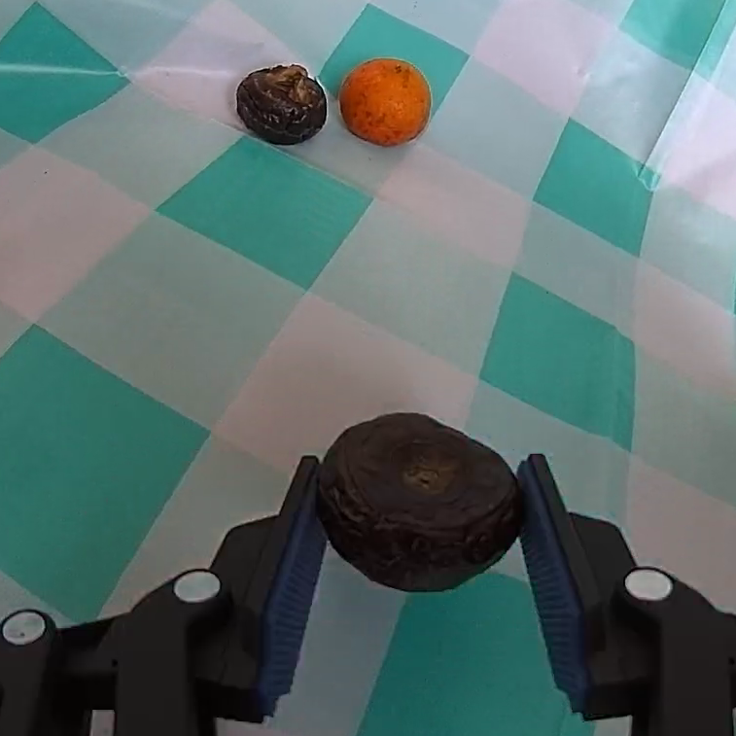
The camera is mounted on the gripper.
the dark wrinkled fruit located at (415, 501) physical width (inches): 1.5
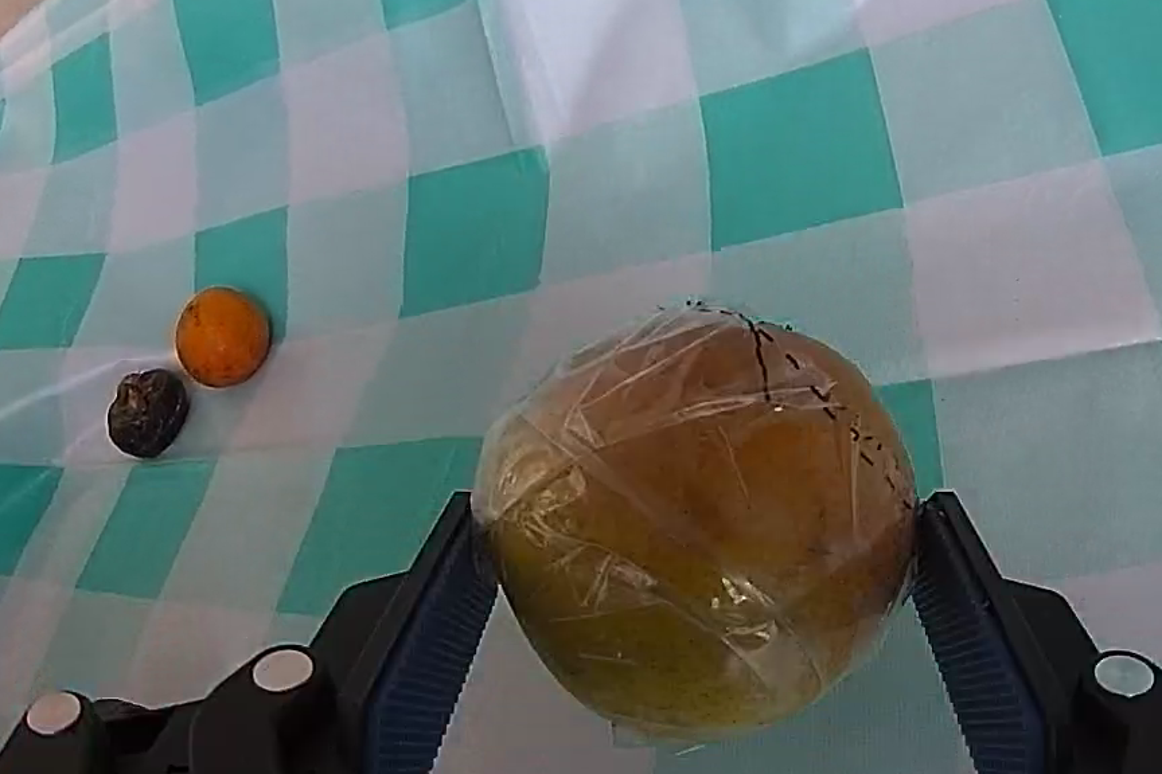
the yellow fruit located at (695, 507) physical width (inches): 2.3
